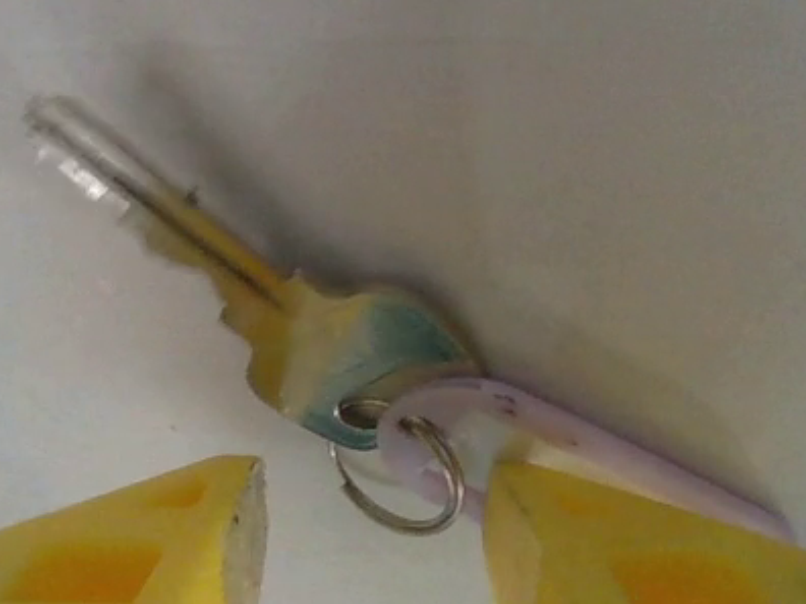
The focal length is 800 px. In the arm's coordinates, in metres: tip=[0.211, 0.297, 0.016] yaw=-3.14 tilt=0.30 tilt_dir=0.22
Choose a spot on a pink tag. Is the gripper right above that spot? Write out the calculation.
Pink tag: pixel (599, 450)
Going straight down, the gripper lands at: (390, 472)
Error right in the picture ≈ 0.023 m
Error up in the picture ≈ 0.013 m
Picture right, in the arm's axes = (cos(yaw), sin(yaw)) = (cos(-3.14), sin(-3.14)) = (-1.000, -0.002)
Picture up, in the arm's axes = (-sin(yaw), cos(yaw)) = (0.002, -1.000)
Move = error right * picture right + error up * picture up = 0.023 * (-1.000, -0.002) + 0.013 * (0.002, -1.000) = (-0.023, -0.013) m
Target = tip + move = (0.211, 0.297) + (-0.023, -0.013) = (0.188, 0.284) m
Distance to move = sqrt((-0.023)^2 + (-0.013)^2) = 0.026 m
Lined up (within 0.02 m)? 0.026 >= 0.02, so no
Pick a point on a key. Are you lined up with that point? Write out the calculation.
Key: pixel (257, 302)
Going straight down, the gripper lands at: (390, 472)
Error right in the picture ≈ -0.015 m
Error up in the picture ≈ 0.024 m
Picture right, in the arm's axes = (cos(yaw), sin(yaw)) = (cos(-3.14), sin(-3.14)) = (-1.000, -0.002)
Picture up, in the arm's axes = (-sin(yaw), cos(yaw)) = (0.002, -1.000)
Move = error right * picture right + error up * picture up = -0.015 * (-1.000, -0.002) + 0.024 * (0.002, -1.000) = (0.015, -0.024) m
Target = tip + move = (0.211, 0.297) + (0.015, -0.024) = (0.226, 0.273) m
Distance to move = sqrt(0.015^2 + (-0.024)^2) = 0.028 m
Lined up (within 0.02 m)? 0.028 >= 0.02, so no
